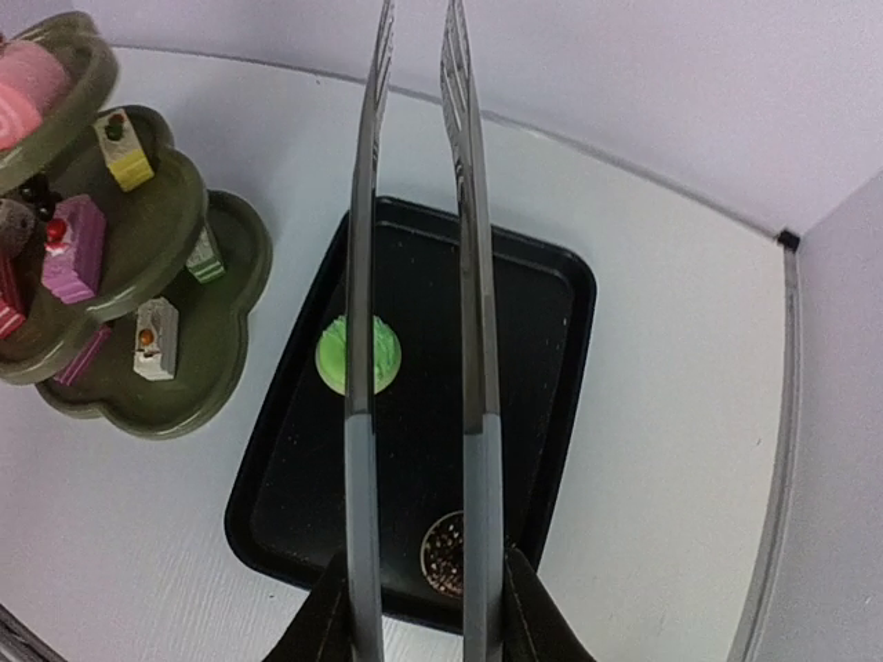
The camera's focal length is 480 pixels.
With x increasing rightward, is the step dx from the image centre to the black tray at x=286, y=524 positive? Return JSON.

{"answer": "no"}

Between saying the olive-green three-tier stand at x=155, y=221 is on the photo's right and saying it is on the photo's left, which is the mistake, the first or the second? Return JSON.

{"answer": "the first"}

